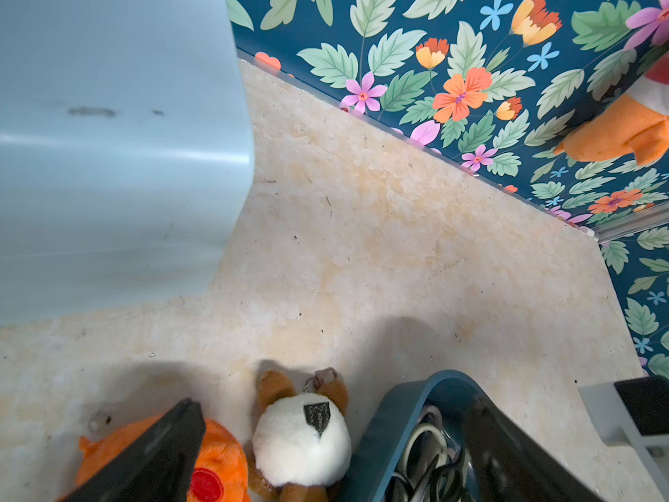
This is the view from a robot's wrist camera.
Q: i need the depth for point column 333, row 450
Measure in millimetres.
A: 192
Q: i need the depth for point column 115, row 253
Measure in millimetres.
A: 114
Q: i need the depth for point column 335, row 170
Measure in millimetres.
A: 336
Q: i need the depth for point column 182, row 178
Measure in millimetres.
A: 85
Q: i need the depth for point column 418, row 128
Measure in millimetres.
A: 449
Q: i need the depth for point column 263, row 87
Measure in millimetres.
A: 327
